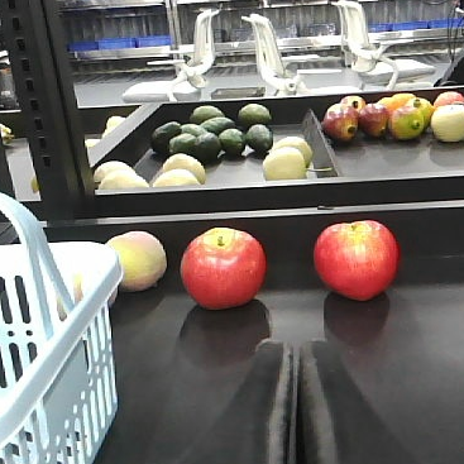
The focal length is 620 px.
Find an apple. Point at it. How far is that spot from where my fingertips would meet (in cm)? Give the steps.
Where the fingertips would meet: pixel (294, 387), depth ≈ 12.0 cm
Apple: pixel (223, 268), depth ≈ 68.6 cm
Forward = object depth − fingertip depth = 68.6 − 12.0 = 56.6 cm
Right of the fingertips ≈ -7.8 cm
Down from the fingertips ≈ 1.0 cm
Distance = √(forward² + right² + down²) = √(56.6² + (-7.8)² + 1.0²) = 57.1 cm
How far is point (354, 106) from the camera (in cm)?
145.5
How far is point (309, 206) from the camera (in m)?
0.92
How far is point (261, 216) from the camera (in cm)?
80.5
